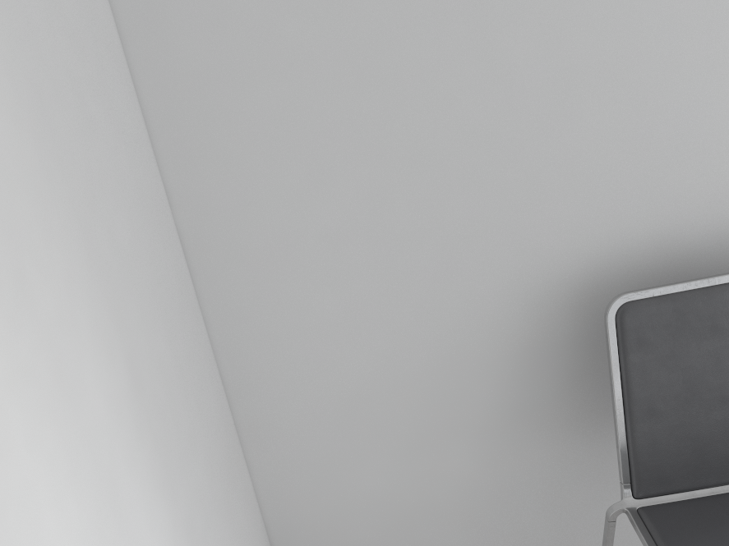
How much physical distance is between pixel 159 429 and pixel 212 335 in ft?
1.21

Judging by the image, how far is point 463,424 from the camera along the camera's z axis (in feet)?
4.74

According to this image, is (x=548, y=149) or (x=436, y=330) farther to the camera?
(x=436, y=330)

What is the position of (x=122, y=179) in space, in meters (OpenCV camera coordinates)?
(-0.35, -0.13, 1.04)

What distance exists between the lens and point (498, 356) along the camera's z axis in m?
1.39

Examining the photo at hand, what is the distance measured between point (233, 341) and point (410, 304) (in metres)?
0.34

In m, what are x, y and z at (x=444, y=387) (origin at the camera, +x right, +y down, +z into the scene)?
(0.15, 0.22, 1.41)

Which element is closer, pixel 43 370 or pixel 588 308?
pixel 43 370

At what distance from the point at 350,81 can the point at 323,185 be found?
0.59 ft

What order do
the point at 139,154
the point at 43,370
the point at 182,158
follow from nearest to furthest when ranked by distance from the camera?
the point at 43,370, the point at 139,154, the point at 182,158

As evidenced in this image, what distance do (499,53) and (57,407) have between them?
2.82ft

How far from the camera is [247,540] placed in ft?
4.43

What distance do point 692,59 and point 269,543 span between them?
1224mm

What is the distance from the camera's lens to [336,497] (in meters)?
1.50

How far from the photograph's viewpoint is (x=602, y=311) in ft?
4.49

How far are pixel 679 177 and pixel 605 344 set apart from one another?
34cm

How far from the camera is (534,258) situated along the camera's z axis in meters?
1.32

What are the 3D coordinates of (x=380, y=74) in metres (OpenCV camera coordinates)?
(0.03, -0.33, 1.19)

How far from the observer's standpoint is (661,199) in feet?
4.25

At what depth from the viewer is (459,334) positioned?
1374mm

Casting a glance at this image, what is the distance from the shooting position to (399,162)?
1248 millimetres

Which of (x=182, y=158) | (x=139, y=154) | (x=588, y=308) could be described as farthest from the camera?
(x=588, y=308)
